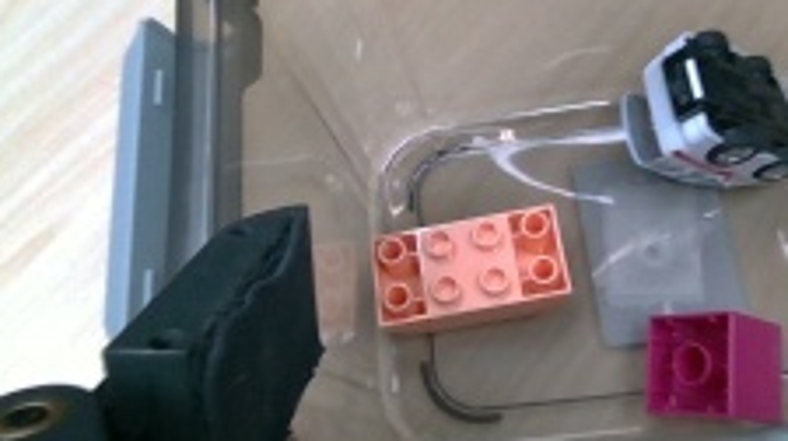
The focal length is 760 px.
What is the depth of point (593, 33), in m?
0.312
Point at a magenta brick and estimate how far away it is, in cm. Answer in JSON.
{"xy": [712, 369], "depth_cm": 23.3}
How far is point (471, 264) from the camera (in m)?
0.252
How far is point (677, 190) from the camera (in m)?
0.279
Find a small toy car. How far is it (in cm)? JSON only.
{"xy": [719, 113], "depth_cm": 23.3}
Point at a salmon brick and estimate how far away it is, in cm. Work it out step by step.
Pixel: (474, 267)
Endpoints: (380, 289), (562, 252)
Apparent span = sqrt((562 - 380)^2 + (289 - 252)^2) = 186 px
True span: about 6.1 cm
Depth = focal length * true span / apparent span = 760 * 6.1 / 186 = 24.9 cm
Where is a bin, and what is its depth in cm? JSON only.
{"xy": [197, 64], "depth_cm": 16.7}
